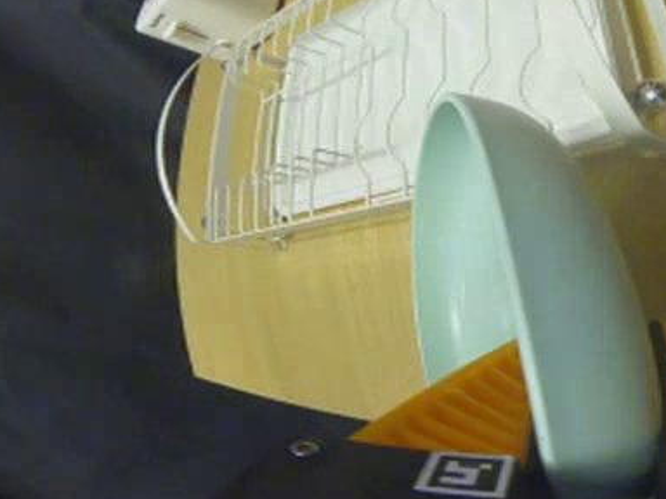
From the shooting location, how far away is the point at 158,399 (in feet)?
3.668

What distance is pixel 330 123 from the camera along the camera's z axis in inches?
19.77

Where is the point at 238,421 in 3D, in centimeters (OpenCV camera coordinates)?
(-24.6, 43.4, 122.0)

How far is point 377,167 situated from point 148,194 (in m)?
0.834

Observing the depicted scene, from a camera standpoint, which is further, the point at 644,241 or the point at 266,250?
the point at 266,250

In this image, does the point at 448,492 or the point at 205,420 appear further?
the point at 205,420

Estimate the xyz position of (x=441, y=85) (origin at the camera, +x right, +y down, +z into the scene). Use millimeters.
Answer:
(74, -134, 388)

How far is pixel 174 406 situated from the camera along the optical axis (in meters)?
1.136

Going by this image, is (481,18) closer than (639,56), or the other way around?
(639,56)

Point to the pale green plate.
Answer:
(524, 272)

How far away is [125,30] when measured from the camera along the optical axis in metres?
1.021

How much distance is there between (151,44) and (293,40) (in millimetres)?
620

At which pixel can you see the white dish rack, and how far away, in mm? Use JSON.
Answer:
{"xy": [437, 47], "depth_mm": 395}

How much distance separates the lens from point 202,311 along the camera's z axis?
2.442 ft

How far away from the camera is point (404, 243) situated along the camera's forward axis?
0.415m

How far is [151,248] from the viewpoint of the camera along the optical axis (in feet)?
3.790

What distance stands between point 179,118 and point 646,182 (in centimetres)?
104.4

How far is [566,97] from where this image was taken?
0.300 m

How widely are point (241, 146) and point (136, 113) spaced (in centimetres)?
58.8
